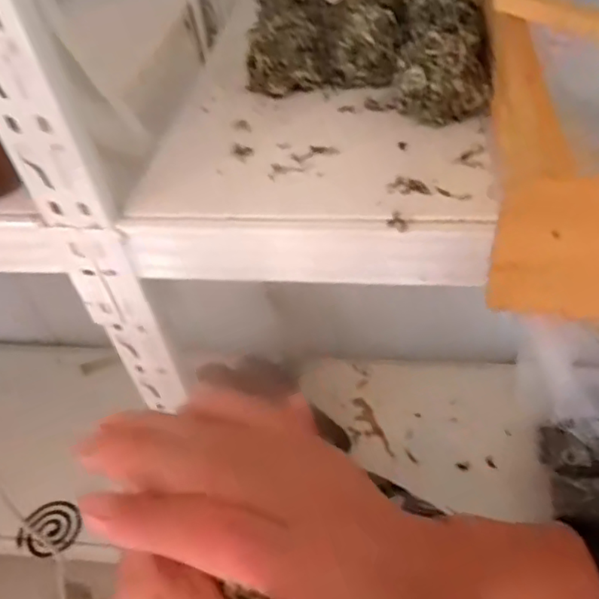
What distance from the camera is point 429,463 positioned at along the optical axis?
95.9 centimetres

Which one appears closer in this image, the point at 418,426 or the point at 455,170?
the point at 455,170

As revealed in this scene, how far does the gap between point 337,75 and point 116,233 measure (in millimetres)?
227

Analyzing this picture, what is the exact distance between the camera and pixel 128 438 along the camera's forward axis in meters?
0.202

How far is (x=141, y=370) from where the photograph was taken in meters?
0.519

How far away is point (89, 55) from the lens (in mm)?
766

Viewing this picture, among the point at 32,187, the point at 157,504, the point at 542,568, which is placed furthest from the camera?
the point at 32,187

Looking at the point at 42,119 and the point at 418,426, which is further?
the point at 418,426

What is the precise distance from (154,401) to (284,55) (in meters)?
0.322

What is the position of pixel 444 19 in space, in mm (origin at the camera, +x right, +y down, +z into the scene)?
(115, -219, 457)

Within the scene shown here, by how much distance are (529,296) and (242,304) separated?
80.2 centimetres

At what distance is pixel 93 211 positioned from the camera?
38.5 centimetres

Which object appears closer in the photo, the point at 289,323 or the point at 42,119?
the point at 42,119

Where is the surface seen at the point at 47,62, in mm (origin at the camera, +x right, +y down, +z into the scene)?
(-137, -129, 331)

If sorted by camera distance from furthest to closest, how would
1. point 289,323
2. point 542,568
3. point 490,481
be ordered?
point 289,323 → point 490,481 → point 542,568

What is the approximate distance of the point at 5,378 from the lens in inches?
43.18

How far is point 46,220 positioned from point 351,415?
2.342 ft

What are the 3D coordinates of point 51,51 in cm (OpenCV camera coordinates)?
(-13.7, -13.7, 33.6)

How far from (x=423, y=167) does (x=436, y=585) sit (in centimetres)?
28.3

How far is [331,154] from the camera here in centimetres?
42.3

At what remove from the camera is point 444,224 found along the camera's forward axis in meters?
0.365

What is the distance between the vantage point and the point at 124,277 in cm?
42.9

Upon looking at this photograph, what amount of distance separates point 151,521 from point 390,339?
92.0cm
